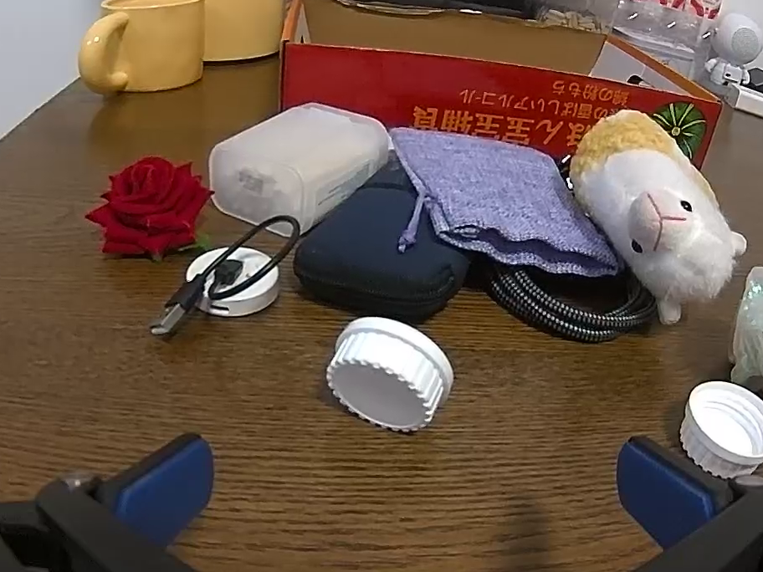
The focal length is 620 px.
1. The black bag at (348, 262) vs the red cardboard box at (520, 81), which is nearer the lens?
black bag
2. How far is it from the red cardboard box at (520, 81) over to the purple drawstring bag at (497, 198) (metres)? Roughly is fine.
0.15
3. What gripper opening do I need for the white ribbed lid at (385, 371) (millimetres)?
38
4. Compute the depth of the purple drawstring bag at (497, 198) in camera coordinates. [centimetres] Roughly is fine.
28
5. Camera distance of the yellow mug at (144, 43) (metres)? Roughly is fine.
0.45
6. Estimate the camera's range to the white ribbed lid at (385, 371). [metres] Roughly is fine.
0.19
